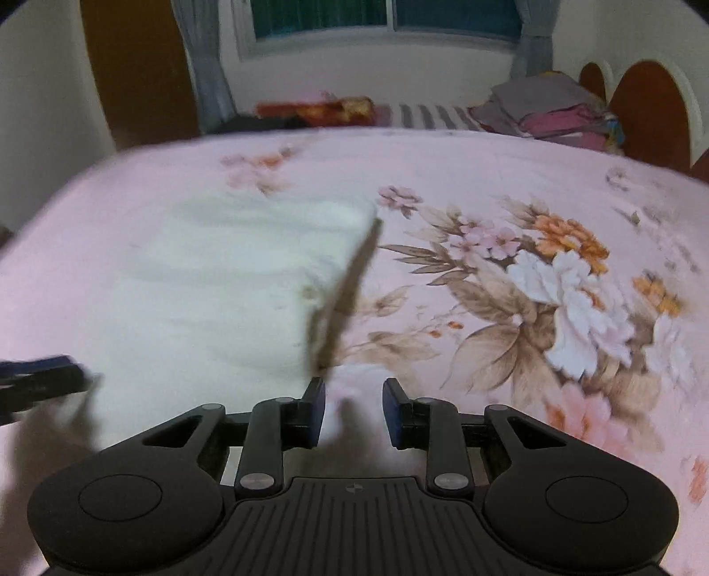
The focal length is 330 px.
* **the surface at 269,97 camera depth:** 5 ft.
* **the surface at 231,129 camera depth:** 3 ft.
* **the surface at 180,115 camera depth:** 5 ft.
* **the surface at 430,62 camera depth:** 5 ft.
